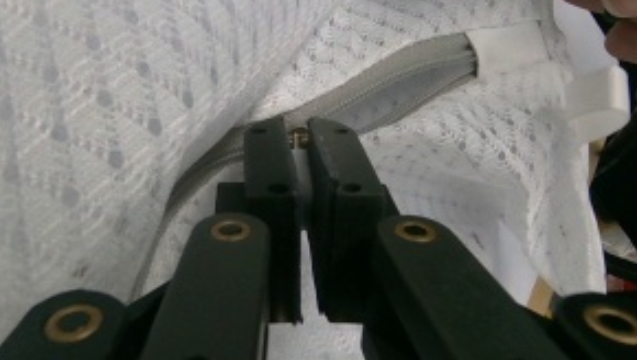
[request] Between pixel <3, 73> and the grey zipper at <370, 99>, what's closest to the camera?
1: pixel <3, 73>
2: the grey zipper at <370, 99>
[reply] 1
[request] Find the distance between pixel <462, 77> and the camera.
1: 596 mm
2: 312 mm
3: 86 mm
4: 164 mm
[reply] 4
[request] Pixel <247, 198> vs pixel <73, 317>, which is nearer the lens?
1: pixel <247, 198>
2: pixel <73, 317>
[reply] 2
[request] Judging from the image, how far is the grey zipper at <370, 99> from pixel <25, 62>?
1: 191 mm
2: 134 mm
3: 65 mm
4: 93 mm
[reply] 4
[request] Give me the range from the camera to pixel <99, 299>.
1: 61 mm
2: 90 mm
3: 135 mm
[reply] 1
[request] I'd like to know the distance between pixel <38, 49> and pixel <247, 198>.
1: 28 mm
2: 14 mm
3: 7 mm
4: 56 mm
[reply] 4
